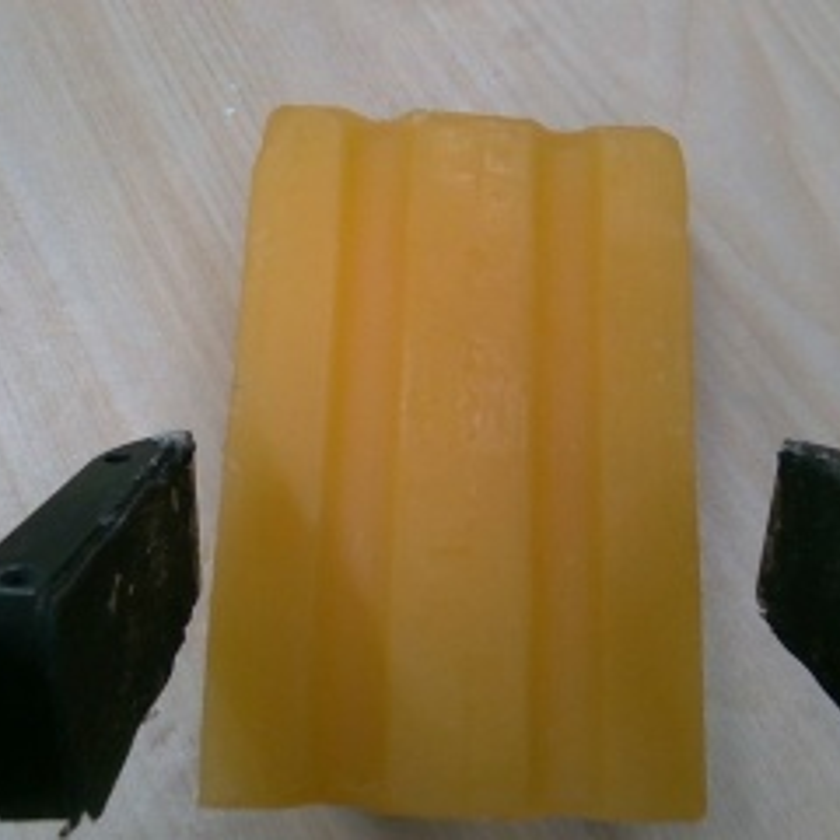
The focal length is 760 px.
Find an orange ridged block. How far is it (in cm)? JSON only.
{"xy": [453, 673], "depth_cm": 10.8}
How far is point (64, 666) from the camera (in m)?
0.07
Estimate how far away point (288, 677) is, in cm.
10.7
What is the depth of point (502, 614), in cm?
11.0
